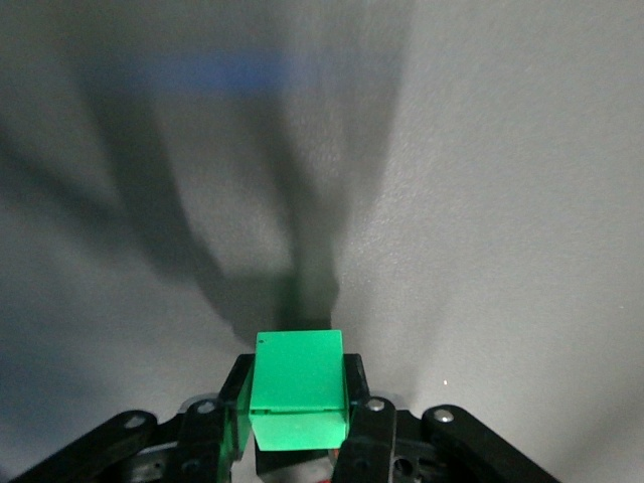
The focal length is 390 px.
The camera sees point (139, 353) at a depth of 178 millimetres.
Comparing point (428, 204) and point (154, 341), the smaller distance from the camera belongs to point (428, 204).
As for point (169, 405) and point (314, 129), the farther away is point (169, 405).
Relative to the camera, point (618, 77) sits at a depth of 121 millimetres.
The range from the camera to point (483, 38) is 110 millimetres.
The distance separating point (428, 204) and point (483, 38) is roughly 56 millimetres.
